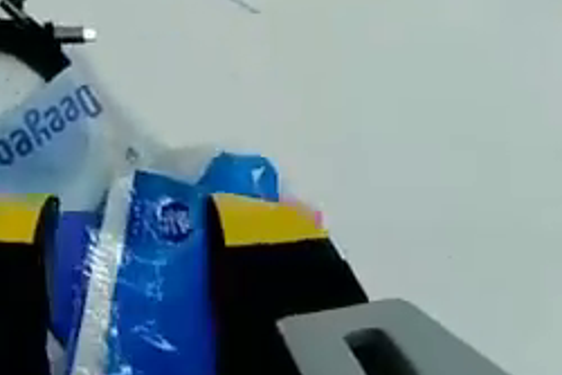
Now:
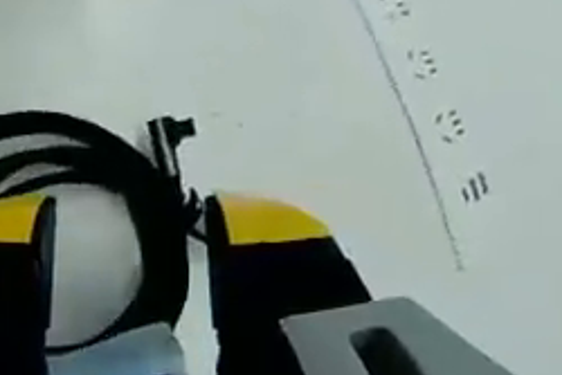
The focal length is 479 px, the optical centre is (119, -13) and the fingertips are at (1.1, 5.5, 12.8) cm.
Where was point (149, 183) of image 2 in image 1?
[20, 35]
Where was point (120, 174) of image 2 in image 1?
[2, 38]
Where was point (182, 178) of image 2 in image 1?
[34, 20]
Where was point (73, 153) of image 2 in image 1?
out of view
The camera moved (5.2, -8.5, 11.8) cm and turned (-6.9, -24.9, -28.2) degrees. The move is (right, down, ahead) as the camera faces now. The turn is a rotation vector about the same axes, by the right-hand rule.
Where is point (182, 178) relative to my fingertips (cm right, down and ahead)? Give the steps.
Same point in image 1: (34, 20)
Lens distortion: significant, but it mostly cancels in the depth
With the camera's turn undone = (34, 20) rotated by (6.9, 24.9, 28.2) degrees = (246, -29)
Disparity in y = -29 - 178 = -207 px
Pixels from centre = -29 - (-13) = -16 px
Depth = (focal length * move down - pixels from centre * move ahead) / disparity = (479 * (-8.5) - (-16) * 11.8) / (-207) = (-4071.5 - (-188.8)) / (-207) = -3882.7 / (-207) = 18.8 cm
Right of the camera: about 2.6 cm
Down from the camera: about 8.0 cm
From the fingertips = (right, down, depth) - fingertips = (2.6, 8.0, 18.8) - (1.1, 5.5, 12.8) = (1.5, 2.5, 6.0) cm
Is that point where the fingertips would close? no
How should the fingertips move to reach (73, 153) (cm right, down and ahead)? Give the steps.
Same point in image 1: out of view, so can't triangulate
Depth by eye: about 17.6 cm
Right of the camera: about -1.8 cm
Down from the camera: about 6.4 cm
From the fingertips = (right, down, depth) - fingertips = (-1.8, 6.4, 17.6) - (1.1, 5.5, 12.8) = (-2.9, 0.9, 4.8) cm
Is that point where the fingertips would close? no
